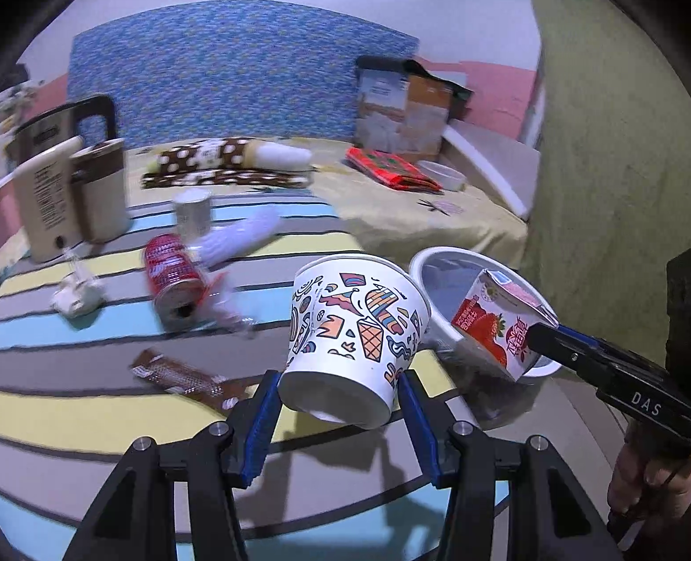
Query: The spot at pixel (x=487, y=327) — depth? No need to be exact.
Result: 7 inches.
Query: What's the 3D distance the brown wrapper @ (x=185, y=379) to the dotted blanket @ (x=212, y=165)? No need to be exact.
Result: 27 inches.
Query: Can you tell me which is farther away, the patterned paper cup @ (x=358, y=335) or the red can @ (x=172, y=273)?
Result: The red can.
